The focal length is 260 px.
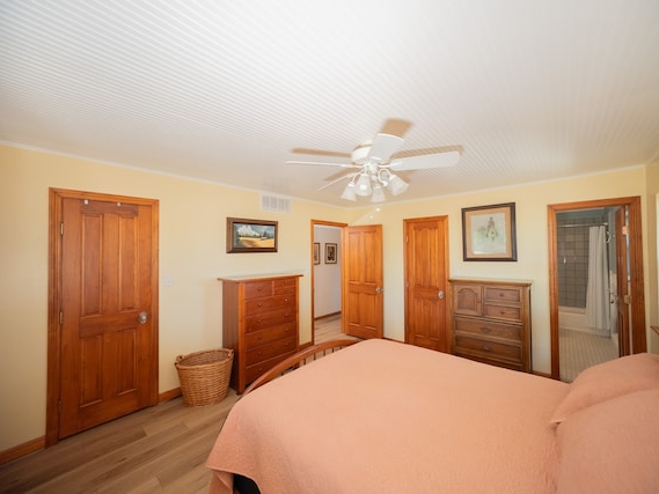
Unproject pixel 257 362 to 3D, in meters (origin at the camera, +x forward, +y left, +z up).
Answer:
(3.05, 0.81, -1.34)

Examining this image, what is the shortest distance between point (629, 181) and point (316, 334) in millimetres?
4679

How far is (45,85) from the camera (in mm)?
1373

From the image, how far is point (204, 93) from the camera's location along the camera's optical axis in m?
1.40

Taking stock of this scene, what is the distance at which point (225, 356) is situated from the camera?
2.98 metres

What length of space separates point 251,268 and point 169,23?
2.83m

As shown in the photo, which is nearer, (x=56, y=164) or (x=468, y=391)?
(x=468, y=391)

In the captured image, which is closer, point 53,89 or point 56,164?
point 53,89

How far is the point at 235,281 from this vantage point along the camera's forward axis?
2.92 metres

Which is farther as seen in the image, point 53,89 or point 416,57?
point 53,89

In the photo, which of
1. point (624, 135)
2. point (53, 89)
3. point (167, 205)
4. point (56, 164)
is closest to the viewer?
point (53, 89)

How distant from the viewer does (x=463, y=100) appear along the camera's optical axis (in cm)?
138

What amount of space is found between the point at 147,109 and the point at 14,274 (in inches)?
69.0

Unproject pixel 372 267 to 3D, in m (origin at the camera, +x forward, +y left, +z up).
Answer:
(4.39, -0.76, -0.36)

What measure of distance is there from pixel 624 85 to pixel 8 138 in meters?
3.91

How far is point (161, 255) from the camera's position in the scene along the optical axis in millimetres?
2785

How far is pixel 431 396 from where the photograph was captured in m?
1.44

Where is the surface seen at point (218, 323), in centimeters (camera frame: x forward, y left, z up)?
(320, 131, -92)

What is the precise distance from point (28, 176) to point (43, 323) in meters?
1.16

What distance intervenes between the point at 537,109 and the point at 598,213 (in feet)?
15.6

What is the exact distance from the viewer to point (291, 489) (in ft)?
3.52

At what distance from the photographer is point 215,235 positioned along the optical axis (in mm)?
3205

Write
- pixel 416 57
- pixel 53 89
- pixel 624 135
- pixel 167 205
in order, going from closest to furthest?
pixel 416 57 < pixel 53 89 < pixel 624 135 < pixel 167 205
